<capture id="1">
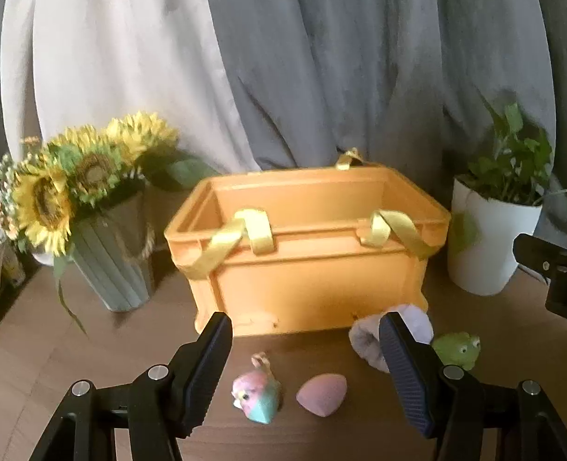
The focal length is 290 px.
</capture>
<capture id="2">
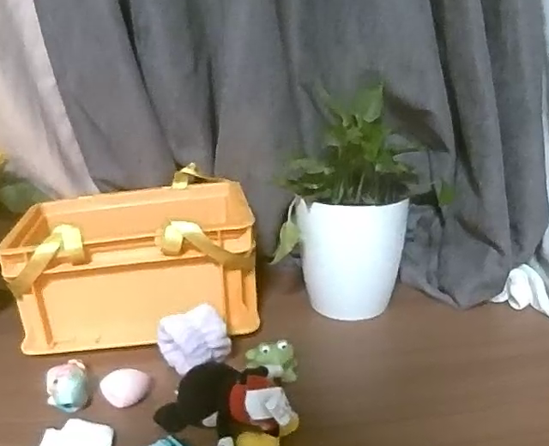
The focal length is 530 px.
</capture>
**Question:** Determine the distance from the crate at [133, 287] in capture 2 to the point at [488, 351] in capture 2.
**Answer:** approximately 415 millimetres

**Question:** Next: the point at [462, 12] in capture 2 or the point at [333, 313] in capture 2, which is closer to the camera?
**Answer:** the point at [462, 12] in capture 2

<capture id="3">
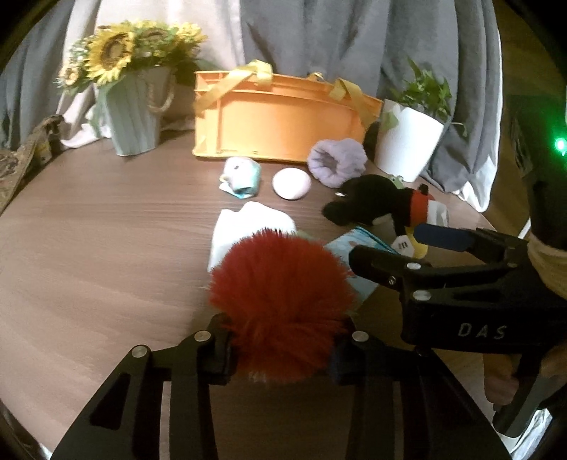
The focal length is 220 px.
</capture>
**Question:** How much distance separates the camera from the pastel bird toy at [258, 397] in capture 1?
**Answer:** approximately 212 millimetres

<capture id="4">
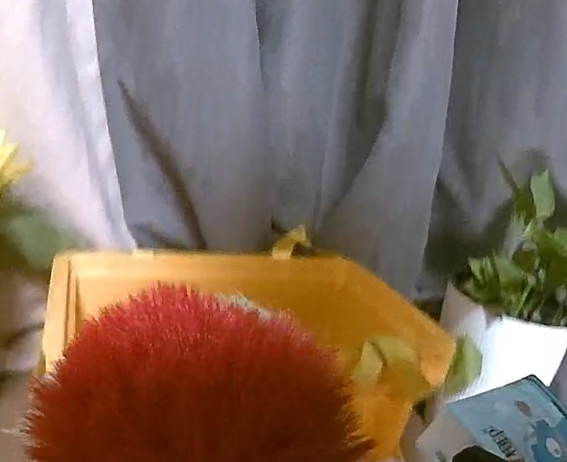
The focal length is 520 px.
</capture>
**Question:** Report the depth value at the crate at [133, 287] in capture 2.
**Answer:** approximately 574 millimetres

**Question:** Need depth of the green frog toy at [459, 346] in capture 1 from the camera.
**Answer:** approximately 229 millimetres

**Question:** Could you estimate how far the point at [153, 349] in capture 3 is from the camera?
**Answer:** approximately 110 millimetres

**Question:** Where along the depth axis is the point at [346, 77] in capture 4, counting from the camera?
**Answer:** approximately 502 millimetres

